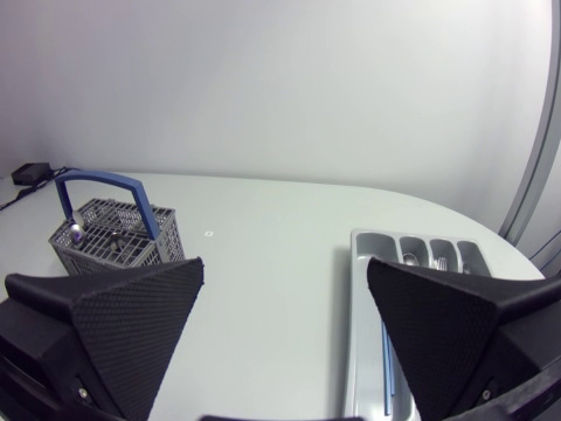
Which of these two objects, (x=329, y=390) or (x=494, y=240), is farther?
(x=494, y=240)

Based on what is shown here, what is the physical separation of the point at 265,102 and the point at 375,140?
1.053ft

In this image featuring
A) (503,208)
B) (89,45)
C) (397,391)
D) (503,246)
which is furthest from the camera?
(503,208)

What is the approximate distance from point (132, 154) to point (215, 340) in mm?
714

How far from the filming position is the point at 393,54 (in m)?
0.549

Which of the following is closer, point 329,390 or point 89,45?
point 329,390

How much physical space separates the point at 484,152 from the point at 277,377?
0.843 metres

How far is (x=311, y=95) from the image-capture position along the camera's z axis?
25.28 inches

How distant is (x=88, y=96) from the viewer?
0.683m

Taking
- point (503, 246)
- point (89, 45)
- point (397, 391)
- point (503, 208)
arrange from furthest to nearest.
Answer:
point (503, 208) → point (89, 45) → point (503, 246) → point (397, 391)

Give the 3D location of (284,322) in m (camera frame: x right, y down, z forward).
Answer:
(0.005, 0.174, 0.388)

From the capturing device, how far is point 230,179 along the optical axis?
0.778m

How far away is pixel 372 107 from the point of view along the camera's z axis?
639 millimetres

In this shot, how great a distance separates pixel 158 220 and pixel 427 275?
1.353 ft

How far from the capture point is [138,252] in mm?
345

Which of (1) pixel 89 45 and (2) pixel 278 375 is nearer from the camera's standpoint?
(2) pixel 278 375

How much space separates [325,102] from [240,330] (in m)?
0.569

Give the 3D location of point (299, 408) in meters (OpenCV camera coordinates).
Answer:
(0.022, 0.253, 0.269)

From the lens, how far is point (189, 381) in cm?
29.3

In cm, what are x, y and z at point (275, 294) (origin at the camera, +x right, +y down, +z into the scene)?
(-0.9, 14.2, 43.6)

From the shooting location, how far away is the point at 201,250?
0.519 metres

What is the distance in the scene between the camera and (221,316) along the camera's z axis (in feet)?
1.286

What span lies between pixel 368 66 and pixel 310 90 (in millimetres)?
168
